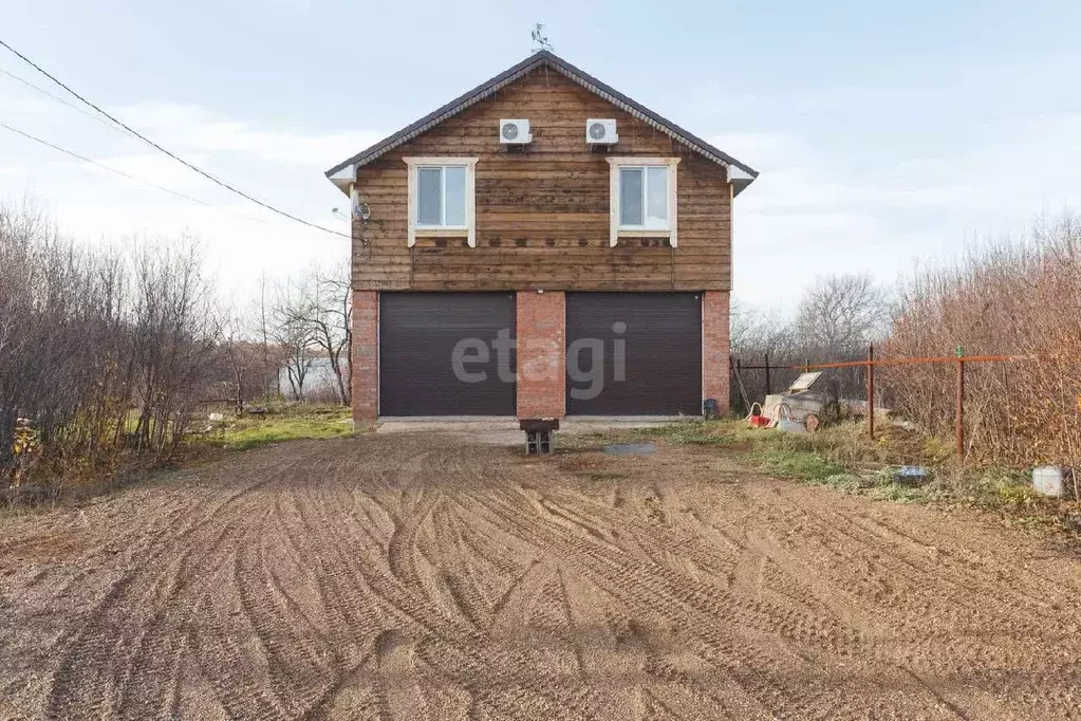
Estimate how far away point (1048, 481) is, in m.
7.289
